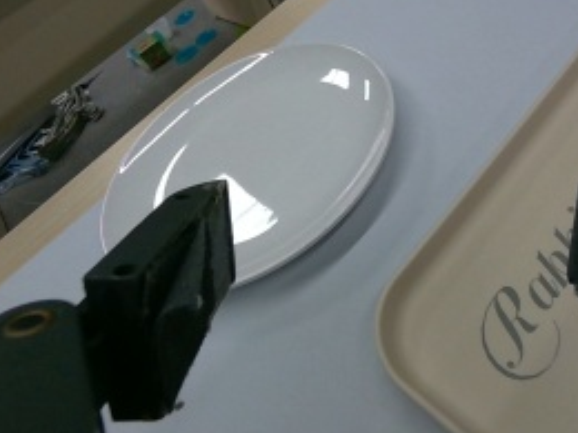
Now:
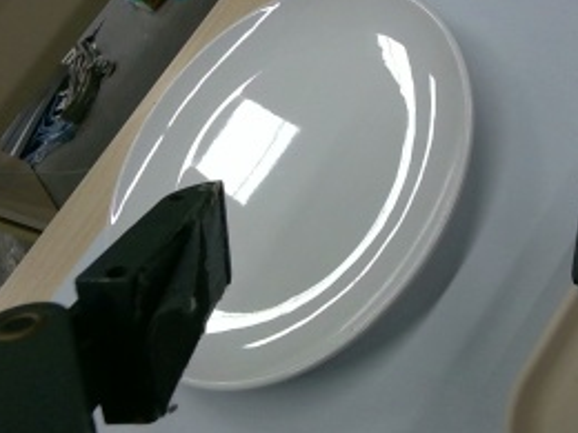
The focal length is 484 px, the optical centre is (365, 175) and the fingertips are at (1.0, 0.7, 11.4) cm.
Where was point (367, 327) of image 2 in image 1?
[292, 256]
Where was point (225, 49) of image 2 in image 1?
[222, 80]
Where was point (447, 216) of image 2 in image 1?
[364, 183]
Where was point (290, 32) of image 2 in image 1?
[276, 72]
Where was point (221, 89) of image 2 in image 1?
[211, 111]
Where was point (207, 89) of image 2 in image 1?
[199, 111]
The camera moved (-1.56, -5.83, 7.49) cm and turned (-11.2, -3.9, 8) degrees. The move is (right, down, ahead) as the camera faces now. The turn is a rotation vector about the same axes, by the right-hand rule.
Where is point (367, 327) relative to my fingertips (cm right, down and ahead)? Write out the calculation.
Match in image 1: (292, 256)
Lens distortion: small
With the camera's turn undone = (292, 256) rotated by (11.2, 3.9, -8) degrees = (331, 168)
Shift in y = 168 - 327 = -159 px
Pixels from centre = 168 - 175 = -7 px
Depth = (focal length · move down - pixels from centre · move ahead) / shift = (484 · (-5.83) - (-7) · 7.49) / (-159) = (-2821.72 - (-52.43)) / (-159) = -2769.29 / (-159) = 17.4 cm
Right of the camera = (x - centre x) · depth / focal length = (367 - 365) · 17.4 / 484 = 0.1 cm
Down from the camera = (y - centre y) · depth / focal length = (327 - 175) · 17.4 / 484 = 5.5 cm
From the fingertips = (right, down, depth) - fingertips = (0.1, 5.5, 17.4) - (1.0, 0.7, 11.4) = (-0.9, 4.8, 6.0) cm
Between the fingers? no
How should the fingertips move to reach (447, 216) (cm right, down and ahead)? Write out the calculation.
Match in image 1: (364, 183)
Lens distortion: small
With the camera's turn undone = (364, 183) rotated by (11.2, 3.9, -8) degrees = (392, 85)
Shift in y = 85 - 216 = -131 px
Pixels from centre = 85 - 175 = -90 px
Depth = (focal length · move down - pixels from centre · move ahead) / shift = (484 · (-5.83) - (-90) · 7.49) / (-131) = (-2821.72 - (-674.1)) / (-131) = -2147.62 / (-131) = 16.4 cm
Right of the camera = (x - centre x) · depth / focal length = (447 - 365) · 16.4 / 484 = 2.8 cm
Down from the camera = (y - centre y) · depth / focal length = (216 - 175) · 16.4 / 484 = 1.4 cm
From the fingertips = (right, down, depth) - fingertips = (2.8, 1.4, 16.4) - (1.0, 0.7, 11.4) = (1.8, 0.7, 5.0) cm
Between the fingers? no
